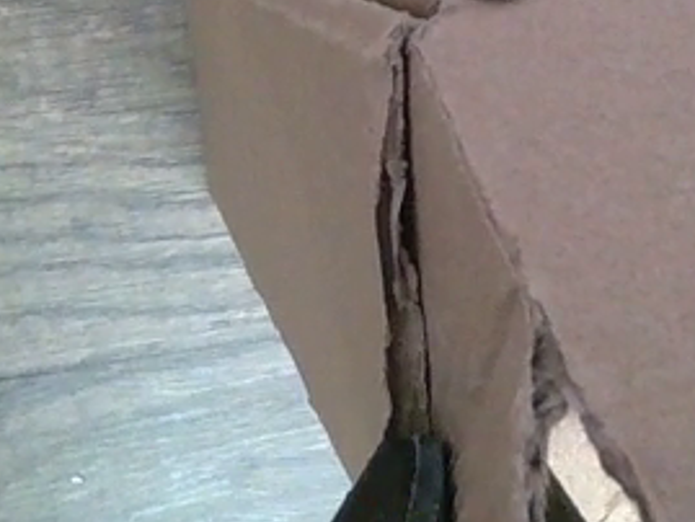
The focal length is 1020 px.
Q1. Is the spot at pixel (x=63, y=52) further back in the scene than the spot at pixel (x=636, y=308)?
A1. yes

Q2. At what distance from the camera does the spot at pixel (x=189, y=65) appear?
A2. ~259 mm

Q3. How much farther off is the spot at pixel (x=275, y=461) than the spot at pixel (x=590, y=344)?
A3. ~221 mm

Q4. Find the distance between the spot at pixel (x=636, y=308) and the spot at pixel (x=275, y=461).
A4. ~228 mm

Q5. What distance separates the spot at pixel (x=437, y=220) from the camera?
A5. ~89 mm

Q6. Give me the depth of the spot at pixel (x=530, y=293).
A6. ~74 mm

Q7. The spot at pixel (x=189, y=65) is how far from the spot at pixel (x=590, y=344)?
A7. ~205 mm

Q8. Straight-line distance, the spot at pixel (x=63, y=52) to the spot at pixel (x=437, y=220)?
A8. ~187 mm

